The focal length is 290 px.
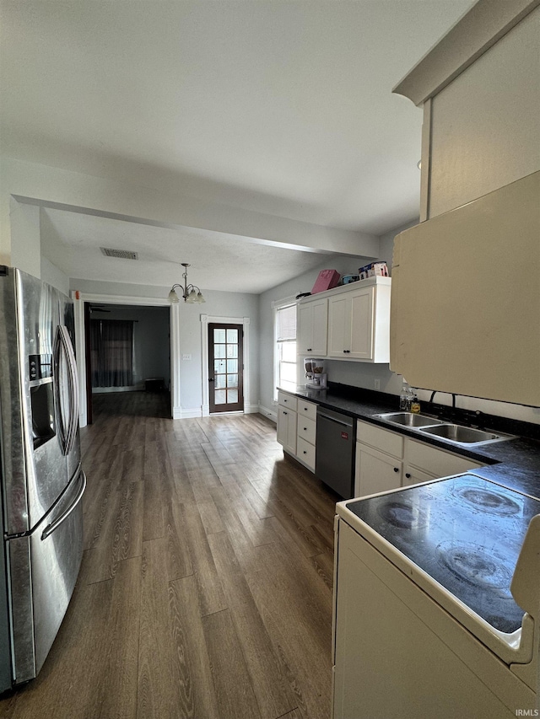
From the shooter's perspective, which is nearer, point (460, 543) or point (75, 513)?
point (460, 543)

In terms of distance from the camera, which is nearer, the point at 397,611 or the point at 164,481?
the point at 397,611

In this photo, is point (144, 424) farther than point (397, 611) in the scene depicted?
Yes

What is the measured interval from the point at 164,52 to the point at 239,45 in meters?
0.32

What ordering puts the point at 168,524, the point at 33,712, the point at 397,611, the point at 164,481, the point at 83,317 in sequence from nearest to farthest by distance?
1. the point at 397,611
2. the point at 33,712
3. the point at 168,524
4. the point at 164,481
5. the point at 83,317

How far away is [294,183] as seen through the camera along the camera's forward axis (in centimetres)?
222

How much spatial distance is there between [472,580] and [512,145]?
3.19 ft

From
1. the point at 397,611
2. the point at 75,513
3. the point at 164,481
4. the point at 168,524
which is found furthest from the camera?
the point at 164,481

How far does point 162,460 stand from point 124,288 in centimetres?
348

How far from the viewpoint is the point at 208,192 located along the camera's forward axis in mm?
2332

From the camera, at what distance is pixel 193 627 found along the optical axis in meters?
1.53

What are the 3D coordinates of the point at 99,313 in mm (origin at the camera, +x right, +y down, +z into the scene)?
(-5141, -1403, 8844)

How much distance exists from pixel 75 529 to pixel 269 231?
2646mm

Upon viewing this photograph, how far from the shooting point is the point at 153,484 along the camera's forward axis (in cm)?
311

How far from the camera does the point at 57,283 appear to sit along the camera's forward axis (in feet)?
14.4

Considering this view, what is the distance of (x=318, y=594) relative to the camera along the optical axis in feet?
5.69

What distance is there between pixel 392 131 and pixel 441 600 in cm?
213

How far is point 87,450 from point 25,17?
425cm

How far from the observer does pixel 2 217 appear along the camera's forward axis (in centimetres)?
191

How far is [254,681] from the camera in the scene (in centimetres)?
129

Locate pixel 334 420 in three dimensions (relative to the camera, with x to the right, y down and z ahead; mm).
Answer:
(630, 593, 2854)

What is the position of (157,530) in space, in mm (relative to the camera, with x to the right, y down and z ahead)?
(-893, 1358, 2318)

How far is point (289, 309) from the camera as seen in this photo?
536 centimetres
